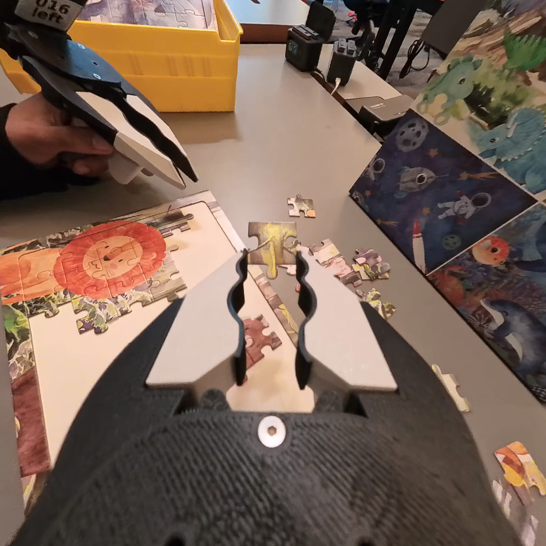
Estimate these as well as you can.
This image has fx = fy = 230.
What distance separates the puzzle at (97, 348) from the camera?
The distance between the lens and the puzzle at (97, 348) is 190mm.
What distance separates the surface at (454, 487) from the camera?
The distance between the lens and the surface at (454, 487) is 43mm.
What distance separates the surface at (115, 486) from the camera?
The distance between the lens and the surface at (115, 486) is 42mm.
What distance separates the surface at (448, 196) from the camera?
The distance between the lens and the surface at (448, 196) is 237mm.
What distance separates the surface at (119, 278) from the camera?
The distance between the lens and the surface at (119, 278) is 222mm.
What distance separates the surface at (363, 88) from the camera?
The distance between the lens and the surface at (363, 88) is 507mm.
